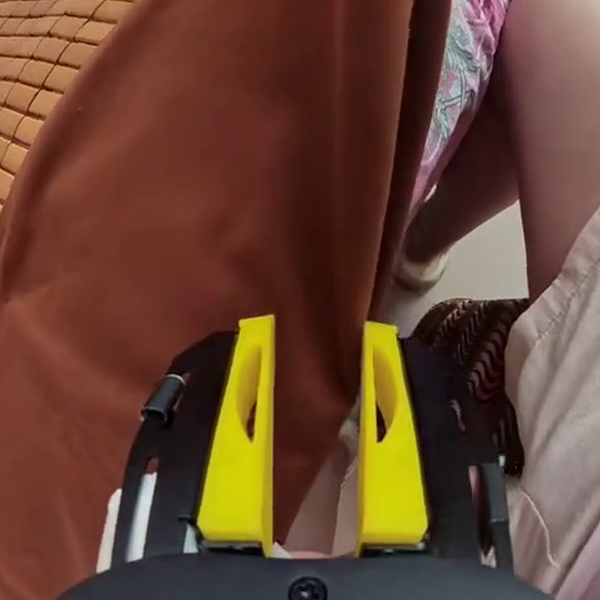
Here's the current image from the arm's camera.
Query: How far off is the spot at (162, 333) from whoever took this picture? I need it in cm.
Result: 21.8 centimetres.
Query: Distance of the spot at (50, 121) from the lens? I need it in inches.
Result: 8.4 inches.
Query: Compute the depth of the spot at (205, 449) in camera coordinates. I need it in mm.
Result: 74 millimetres.
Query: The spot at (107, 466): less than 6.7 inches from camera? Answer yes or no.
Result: No.
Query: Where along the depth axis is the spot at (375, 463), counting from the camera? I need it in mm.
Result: 71 millimetres.
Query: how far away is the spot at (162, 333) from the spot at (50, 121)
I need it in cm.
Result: 19.2 centimetres.
